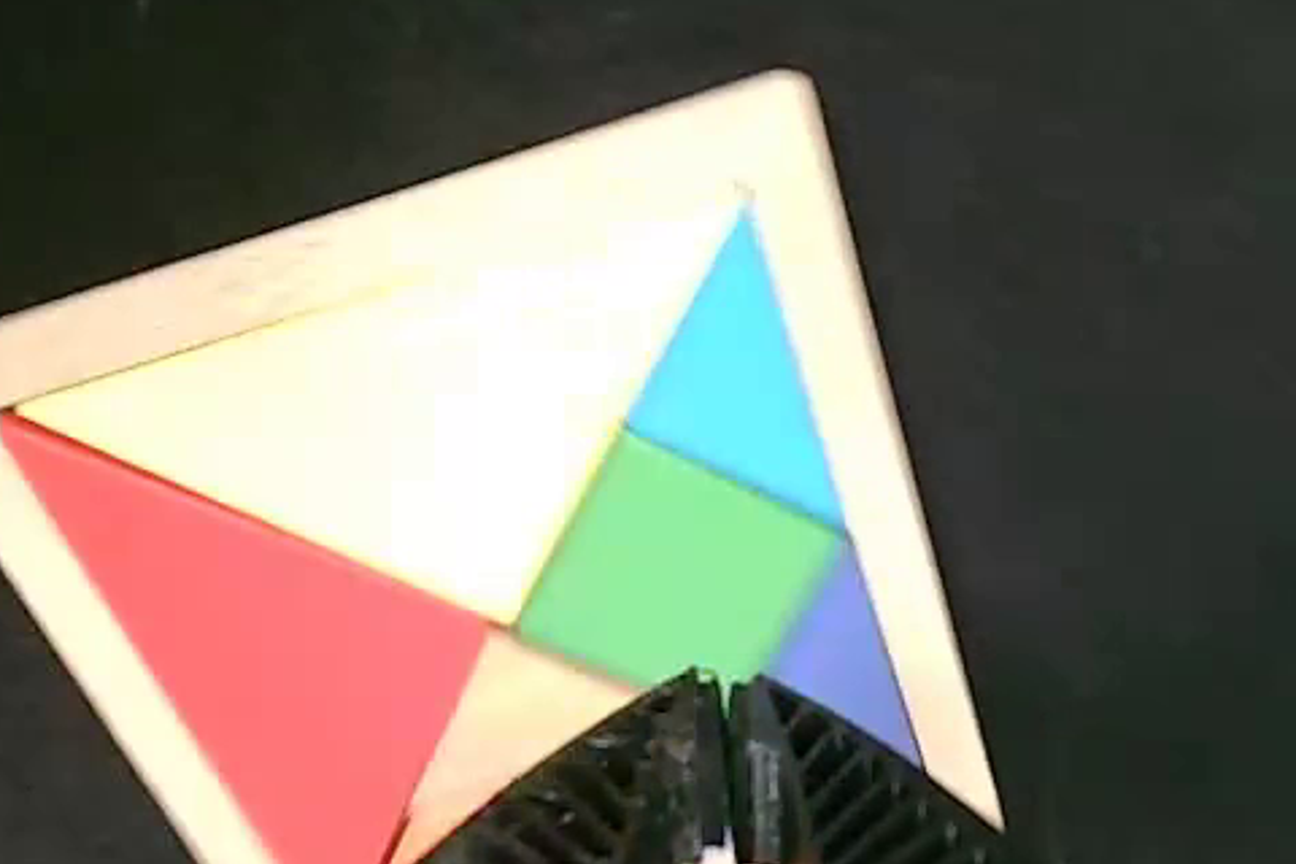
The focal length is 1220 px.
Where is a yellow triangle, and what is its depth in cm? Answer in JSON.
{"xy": [419, 430], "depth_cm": 17.2}
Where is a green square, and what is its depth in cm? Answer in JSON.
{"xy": [681, 568], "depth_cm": 19.1}
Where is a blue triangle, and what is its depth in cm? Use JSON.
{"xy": [724, 392], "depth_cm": 18.0}
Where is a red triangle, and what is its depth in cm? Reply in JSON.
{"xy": [317, 676], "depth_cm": 18.8}
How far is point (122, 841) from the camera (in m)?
0.196
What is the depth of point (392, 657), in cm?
18.9
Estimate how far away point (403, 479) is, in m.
0.175
